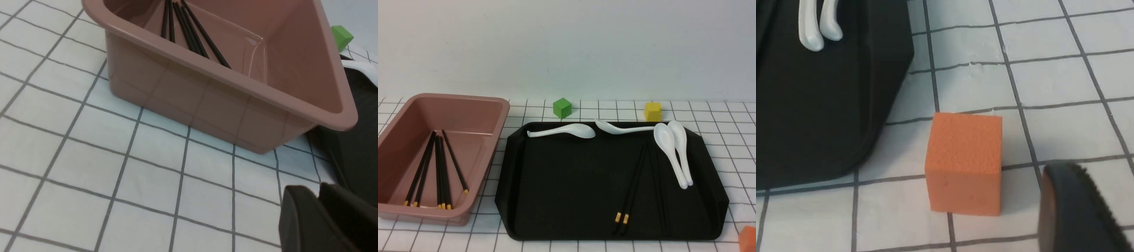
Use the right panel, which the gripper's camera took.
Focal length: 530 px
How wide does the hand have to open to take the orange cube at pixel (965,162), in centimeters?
3.2
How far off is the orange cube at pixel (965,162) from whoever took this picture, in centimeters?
22.4
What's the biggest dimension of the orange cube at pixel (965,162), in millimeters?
46
